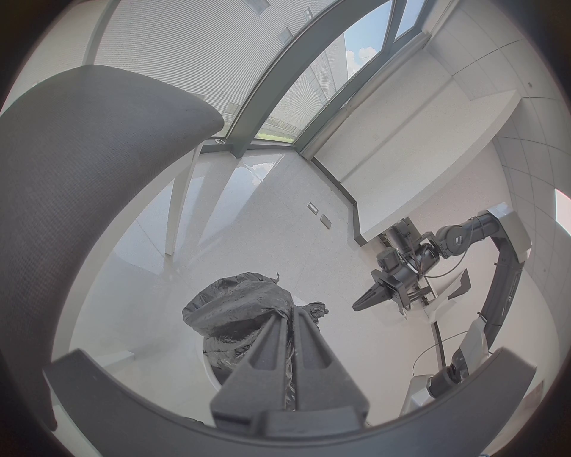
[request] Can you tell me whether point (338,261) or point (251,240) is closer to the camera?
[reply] Point (251,240) is closer to the camera.
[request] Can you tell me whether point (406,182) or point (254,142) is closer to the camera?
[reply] Point (254,142) is closer to the camera.
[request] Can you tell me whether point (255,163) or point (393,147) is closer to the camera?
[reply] Point (255,163) is closer to the camera.
